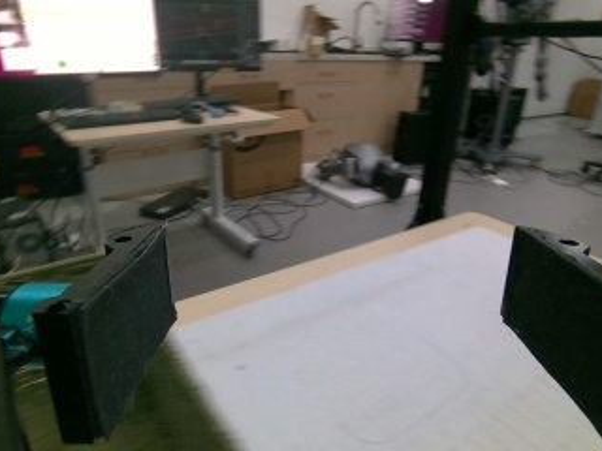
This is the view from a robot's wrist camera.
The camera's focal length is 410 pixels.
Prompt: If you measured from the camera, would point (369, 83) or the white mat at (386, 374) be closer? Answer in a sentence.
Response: In the comparison between point (369, 83) and the white mat at (386, 374), the closer to the camera is the white mat at (386, 374).

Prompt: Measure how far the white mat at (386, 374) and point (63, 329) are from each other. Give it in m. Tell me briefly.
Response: Straight-line distance, the white mat at (386, 374) to point (63, 329): 0.38 m.

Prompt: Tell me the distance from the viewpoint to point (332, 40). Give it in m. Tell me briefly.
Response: The distance between the lens and point (332, 40) is 3.29 m.

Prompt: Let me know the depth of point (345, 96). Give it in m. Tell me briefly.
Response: Along the camera's viewing axis, point (345, 96) is 3.12 m out.

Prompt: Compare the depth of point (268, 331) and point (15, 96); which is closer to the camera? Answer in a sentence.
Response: For point (268, 331) versus point (15, 96), closer to the camera is point (268, 331).

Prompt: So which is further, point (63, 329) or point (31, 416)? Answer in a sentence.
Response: When point (63, 329) and point (31, 416) are compared by camera distance, the farther is point (31, 416).

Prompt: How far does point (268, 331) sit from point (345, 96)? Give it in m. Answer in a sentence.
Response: The real-world distance between point (345, 96) and point (268, 331) is approximately 2.90 m.

